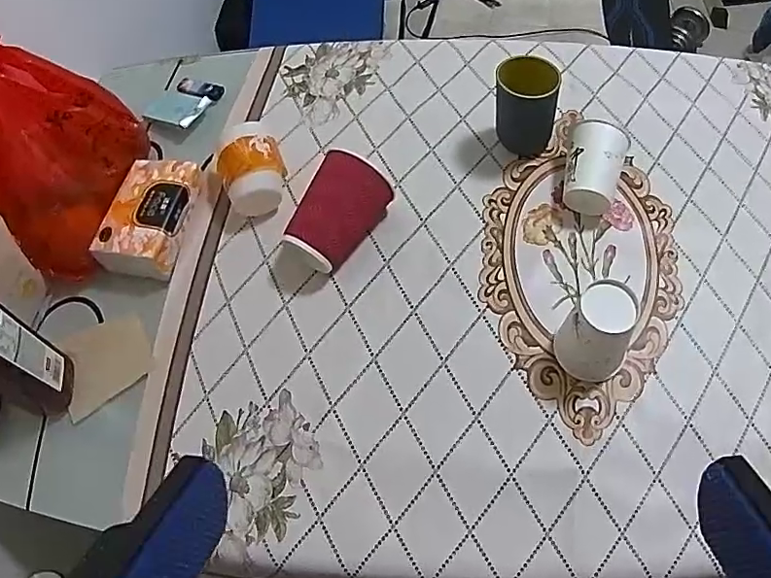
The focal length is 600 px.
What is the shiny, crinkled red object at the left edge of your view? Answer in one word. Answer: Bag
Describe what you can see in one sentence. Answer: Several cups of different colours stand or lie on a table with a white, diamond-patterned floral tablecloth, with a red plastic bag and a patterned orange and white box off to the left.
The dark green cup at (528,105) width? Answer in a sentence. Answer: The breadth of the dark green cup at (528,105) is about 6.9 centimetres.
